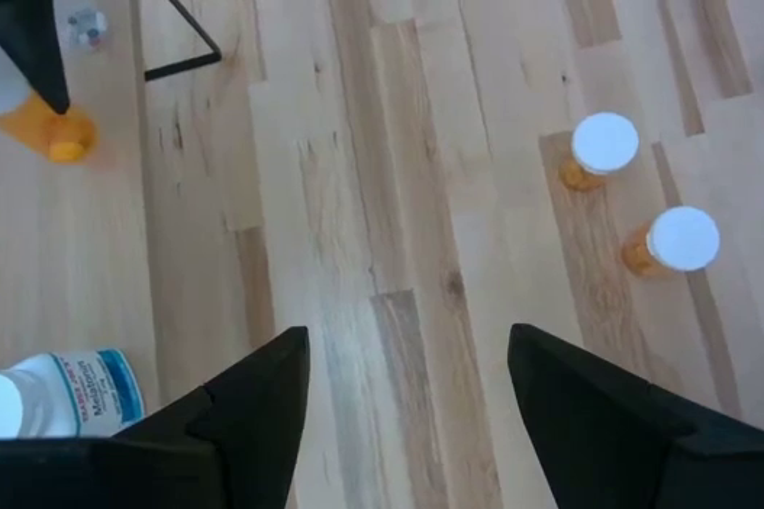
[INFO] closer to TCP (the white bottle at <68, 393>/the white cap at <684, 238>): The white bottle
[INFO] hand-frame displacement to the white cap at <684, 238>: Right: 0.210 m, down: 0.036 m, forward: 0.214 m
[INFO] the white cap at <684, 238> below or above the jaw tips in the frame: Above
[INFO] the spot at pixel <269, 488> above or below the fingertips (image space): Below
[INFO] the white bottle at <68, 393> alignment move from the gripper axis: Left: 0.160 m, down: 0.085 m
